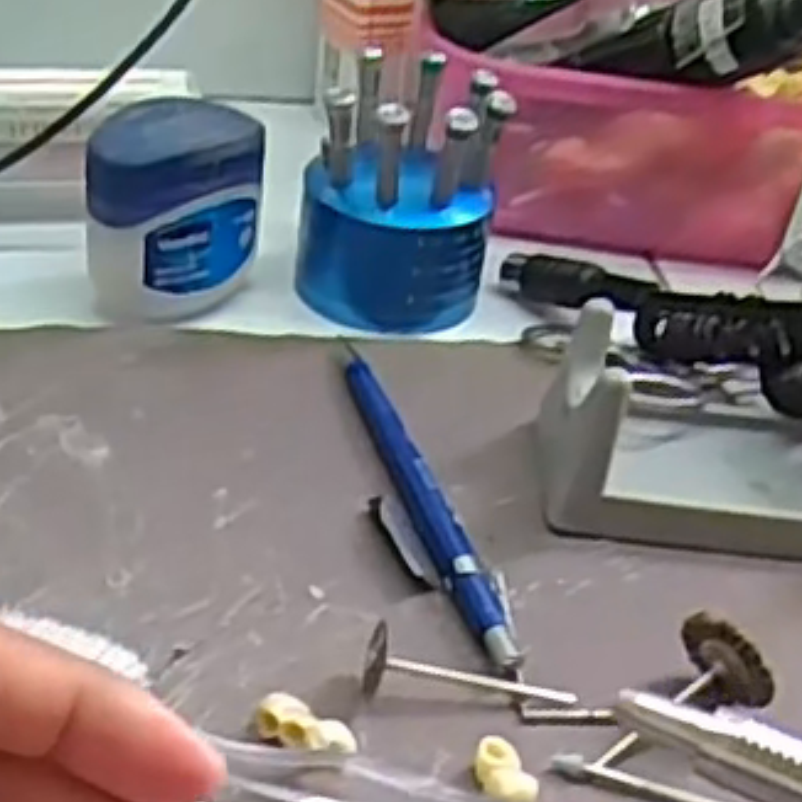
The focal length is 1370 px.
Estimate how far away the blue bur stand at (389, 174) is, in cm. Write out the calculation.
Opposite edges: (429, 53), (372, 333)
Real span ≈ 8.8 cm
Span in the image = √((429 − 372)² + (333 − 53)²) = 286 px
Distance from the camera = focal length × real span / span in the image = 1370 × 8.8 / 286 = 42.2 cm
